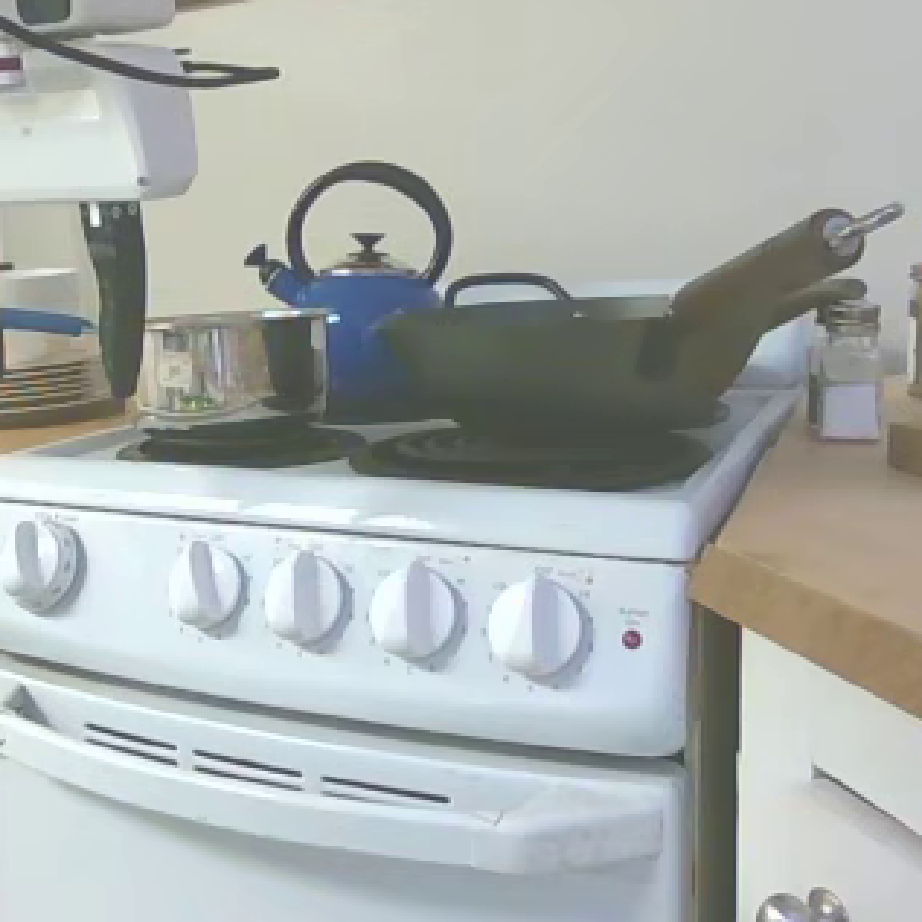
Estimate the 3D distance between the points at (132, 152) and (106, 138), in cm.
1.8
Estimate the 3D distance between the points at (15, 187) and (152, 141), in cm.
9.3
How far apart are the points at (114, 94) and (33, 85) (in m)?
0.058
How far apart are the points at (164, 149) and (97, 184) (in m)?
0.040
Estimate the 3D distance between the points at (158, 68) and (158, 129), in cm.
2.9
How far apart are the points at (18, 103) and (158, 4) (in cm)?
8.7
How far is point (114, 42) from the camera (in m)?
0.519
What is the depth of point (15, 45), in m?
0.553
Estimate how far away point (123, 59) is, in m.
0.518
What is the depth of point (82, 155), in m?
0.548
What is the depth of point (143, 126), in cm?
52.3
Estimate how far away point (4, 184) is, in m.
0.580
